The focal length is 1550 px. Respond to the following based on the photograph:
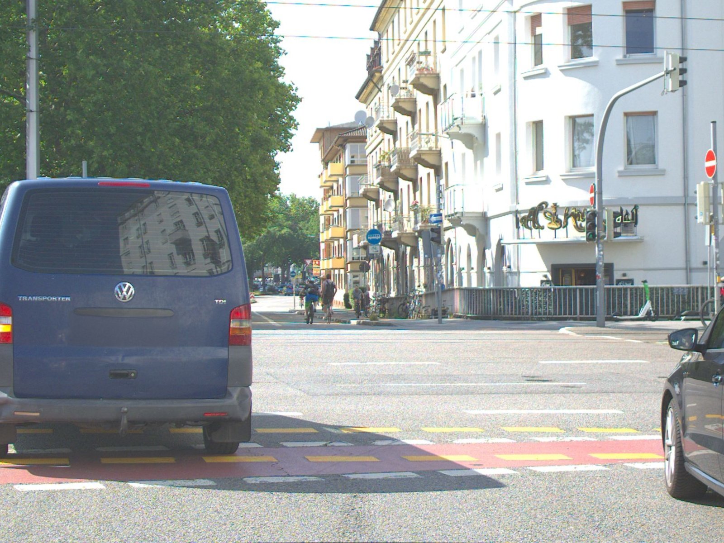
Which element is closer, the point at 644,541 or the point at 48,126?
the point at 644,541

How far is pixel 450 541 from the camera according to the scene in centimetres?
794

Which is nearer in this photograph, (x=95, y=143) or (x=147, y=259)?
(x=147, y=259)

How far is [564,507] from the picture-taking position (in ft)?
29.7

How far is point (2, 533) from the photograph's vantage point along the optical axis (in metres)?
7.92

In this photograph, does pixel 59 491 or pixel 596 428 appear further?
pixel 596 428

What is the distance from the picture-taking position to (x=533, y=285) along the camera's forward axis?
150 ft

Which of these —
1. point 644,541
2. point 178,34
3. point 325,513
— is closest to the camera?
point 644,541

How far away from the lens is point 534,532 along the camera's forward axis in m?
8.32

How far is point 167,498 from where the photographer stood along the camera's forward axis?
362 inches

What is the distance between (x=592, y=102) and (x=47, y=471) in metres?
39.9

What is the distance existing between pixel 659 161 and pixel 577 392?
106 ft

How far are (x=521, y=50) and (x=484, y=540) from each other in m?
44.9

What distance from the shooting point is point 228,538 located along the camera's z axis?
7963 millimetres

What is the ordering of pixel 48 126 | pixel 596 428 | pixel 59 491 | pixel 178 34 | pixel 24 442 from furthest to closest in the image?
pixel 178 34, pixel 48 126, pixel 596 428, pixel 24 442, pixel 59 491

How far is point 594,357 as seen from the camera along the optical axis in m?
22.0

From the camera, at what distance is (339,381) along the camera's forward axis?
700 inches

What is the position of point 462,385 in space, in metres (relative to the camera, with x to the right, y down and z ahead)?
(1.14, 1.28, 17.57)

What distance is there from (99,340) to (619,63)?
131 feet

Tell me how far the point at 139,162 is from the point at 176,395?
3440 centimetres

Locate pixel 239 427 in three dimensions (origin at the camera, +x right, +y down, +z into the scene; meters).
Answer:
(-0.78, 1.00, 9.95)

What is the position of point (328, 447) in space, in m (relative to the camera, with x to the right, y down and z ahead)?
(-0.26, 1.32, 11.77)

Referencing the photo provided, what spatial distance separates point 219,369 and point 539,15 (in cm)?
4207
